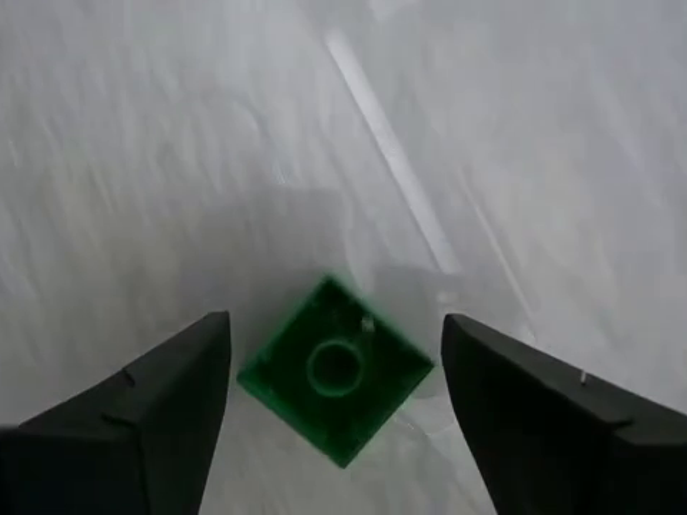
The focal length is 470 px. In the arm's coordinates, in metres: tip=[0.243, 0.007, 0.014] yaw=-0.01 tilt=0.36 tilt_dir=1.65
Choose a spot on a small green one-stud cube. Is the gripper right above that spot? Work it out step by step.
Small green one-stud cube: at (334, 369)
Going straight down, the gripper lands at: (337, 336)
Gap right in the picture: about 0.000 m
Gap up in the picture: about -0.008 m
Picture right, in the arm's axes = (cos(yaw), sin(yaw)) = (cos(-0.01), sin(-0.01)) = (1.000, -0.010)
Picture up, in the arm's axes = (-sin(yaw), cos(yaw)) = (0.010, 1.000)
Move = gap right * picture right + gap up * picture up = 0.000 * (1.000, -0.010) + (-0.008) * (0.010, 1.000) = (0.000, -0.008) m
New position = tip + move = (0.243, 0.007) + (0.000, -0.008) = (0.243, -0.001) m
Length of the move = sqrt(0.000^2 + (-0.008)^2) = 0.008 m
Lined up (within 0.02 m)? 0.008 < 0.02, so yes
